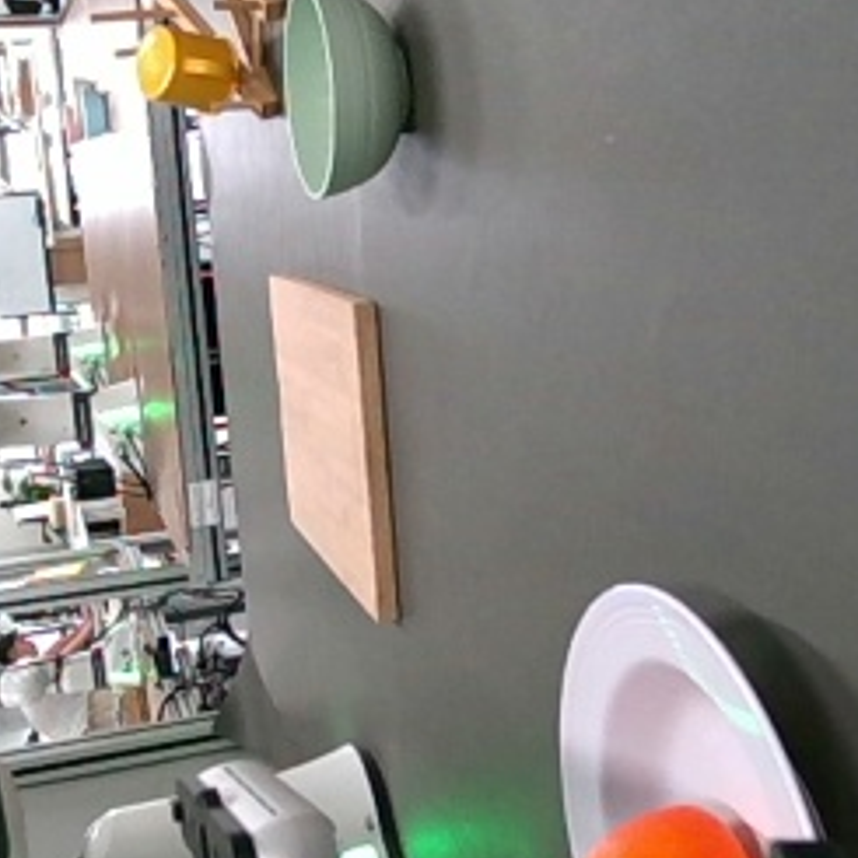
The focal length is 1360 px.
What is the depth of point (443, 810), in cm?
94.7
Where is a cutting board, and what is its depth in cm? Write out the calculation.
Location: (323, 330)
Endpoints: (322, 289), (343, 586)
Size in pixels = sqrt((343 - 322)^2 + (586 - 289)^2) = 298 px
Real size: about 24.3 cm
Distance from the camera = focal length * real size / size in pixels = 1360 * 24.3 / 298 = 110.9 cm
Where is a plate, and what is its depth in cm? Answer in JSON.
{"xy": [667, 726], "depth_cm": 55.2}
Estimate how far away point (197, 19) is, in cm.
128.4
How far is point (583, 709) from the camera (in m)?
0.585
